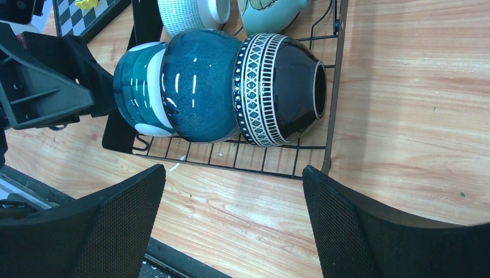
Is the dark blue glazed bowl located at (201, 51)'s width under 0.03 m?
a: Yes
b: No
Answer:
b
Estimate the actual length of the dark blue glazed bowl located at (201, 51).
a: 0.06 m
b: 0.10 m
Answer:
b
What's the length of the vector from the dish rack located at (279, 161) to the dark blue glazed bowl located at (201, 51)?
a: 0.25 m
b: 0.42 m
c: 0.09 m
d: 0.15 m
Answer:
d
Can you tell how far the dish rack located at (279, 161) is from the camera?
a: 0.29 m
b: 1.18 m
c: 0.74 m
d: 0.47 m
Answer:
a
